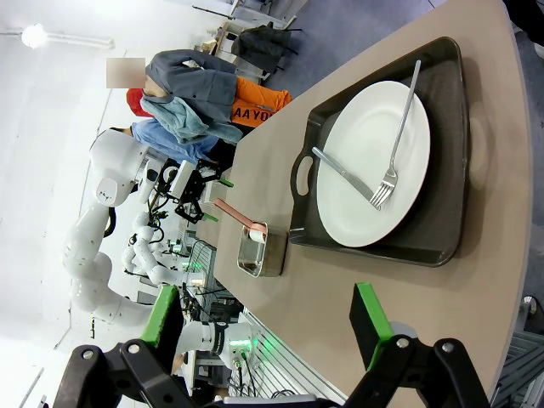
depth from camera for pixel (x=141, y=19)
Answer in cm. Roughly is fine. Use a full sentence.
The distance from the camera to pixel (x=141, y=19) is 355 cm.
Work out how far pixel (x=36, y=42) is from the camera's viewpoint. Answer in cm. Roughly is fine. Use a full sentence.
The range from the camera to pixel (x=36, y=42) is 316 cm.
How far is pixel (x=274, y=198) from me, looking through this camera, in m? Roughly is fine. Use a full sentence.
From the lens, pixel (x=274, y=198) is about 0.81 m away.
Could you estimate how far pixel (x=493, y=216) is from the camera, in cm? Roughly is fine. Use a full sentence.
The camera is separated from pixel (x=493, y=216) by 26 cm.
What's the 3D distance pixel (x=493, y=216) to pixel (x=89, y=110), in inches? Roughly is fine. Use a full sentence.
From pixel (x=493, y=216) to pixel (x=89, y=110) it is 196 in.
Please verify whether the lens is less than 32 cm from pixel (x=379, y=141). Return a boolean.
false
